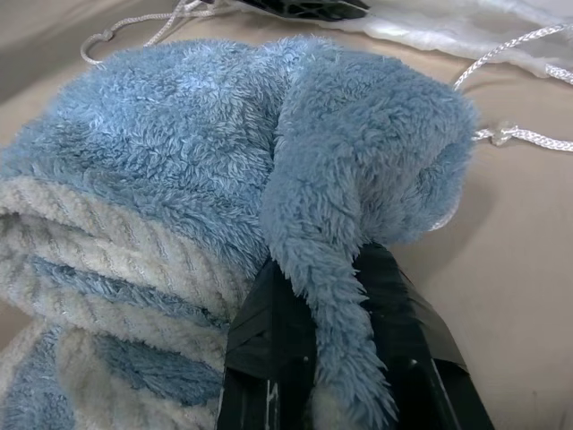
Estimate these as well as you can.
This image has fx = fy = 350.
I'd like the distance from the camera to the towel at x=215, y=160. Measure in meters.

around 0.086 m

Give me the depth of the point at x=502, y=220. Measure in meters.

around 0.107 m

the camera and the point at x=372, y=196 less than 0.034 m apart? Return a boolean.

false

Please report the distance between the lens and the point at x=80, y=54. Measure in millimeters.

around 224 mm

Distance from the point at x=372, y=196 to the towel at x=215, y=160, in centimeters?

around 3.8 cm

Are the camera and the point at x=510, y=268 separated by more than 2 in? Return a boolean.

true

